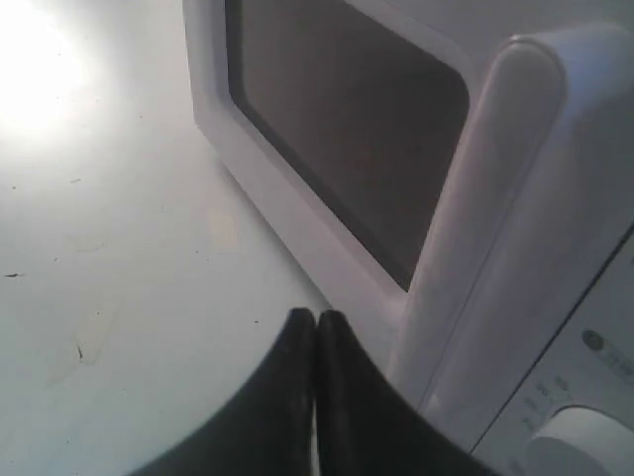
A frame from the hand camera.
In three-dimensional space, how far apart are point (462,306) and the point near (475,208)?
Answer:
3.4cm
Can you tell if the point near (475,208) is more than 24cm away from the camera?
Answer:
nope
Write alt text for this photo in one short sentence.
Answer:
A tilted close view of a white appliance-like object with a dark panel on a pale, marked surface.
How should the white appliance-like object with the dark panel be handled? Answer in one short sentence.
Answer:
Approach it slowly and avoid knocking its dark front panel or the round knob.
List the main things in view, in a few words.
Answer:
white appliance-like object, dark panel, round knob, marked pale surface, dark gripper
